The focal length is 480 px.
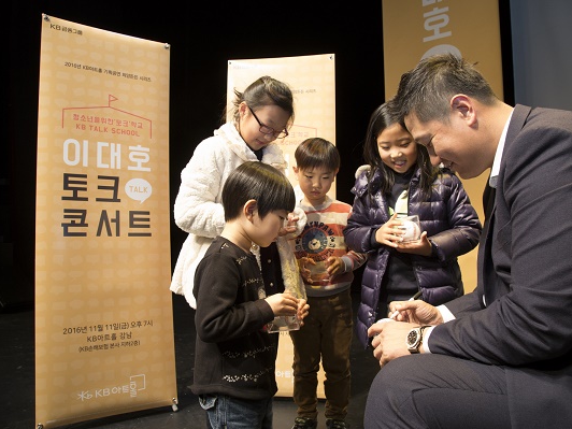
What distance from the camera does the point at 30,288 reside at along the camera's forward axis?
6.20m

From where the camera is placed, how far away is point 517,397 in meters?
0.98

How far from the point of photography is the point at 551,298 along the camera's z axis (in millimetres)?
937

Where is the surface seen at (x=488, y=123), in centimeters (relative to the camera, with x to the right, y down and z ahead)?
(53, -24, 125)

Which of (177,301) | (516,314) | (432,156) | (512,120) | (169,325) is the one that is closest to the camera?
(516,314)

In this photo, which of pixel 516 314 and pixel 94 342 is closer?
pixel 516 314

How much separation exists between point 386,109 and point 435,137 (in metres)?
0.80

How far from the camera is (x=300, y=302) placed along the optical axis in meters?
1.62

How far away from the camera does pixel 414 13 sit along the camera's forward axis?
3.76 meters

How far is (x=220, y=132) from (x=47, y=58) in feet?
3.83

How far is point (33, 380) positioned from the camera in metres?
3.34

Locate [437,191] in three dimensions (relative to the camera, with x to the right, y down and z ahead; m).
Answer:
(0.65, -0.10, 2.06)

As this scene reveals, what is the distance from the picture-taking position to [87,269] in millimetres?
2637

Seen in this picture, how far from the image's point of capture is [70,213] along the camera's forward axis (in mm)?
2601

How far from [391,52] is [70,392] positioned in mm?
3260

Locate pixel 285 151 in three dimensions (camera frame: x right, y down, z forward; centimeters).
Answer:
(0, -41, 316)

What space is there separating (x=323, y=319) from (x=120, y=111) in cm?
160

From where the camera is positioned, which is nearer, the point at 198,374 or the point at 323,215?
the point at 198,374

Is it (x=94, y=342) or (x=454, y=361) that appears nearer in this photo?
(x=454, y=361)

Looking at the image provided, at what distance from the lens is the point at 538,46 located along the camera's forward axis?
3.23m

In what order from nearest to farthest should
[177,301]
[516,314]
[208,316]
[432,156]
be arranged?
[516,314] → [208,316] → [432,156] → [177,301]

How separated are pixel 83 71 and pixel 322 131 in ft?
4.76

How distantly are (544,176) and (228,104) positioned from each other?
83.6 inches
